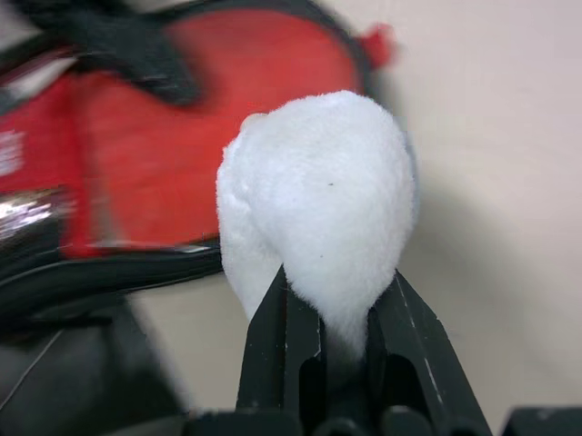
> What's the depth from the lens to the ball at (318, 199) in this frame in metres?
It's roughly 0.064m from the lens.
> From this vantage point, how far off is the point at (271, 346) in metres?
0.062m or so.
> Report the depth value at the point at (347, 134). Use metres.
About 0.070m.
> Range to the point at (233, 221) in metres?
0.102m from the camera.
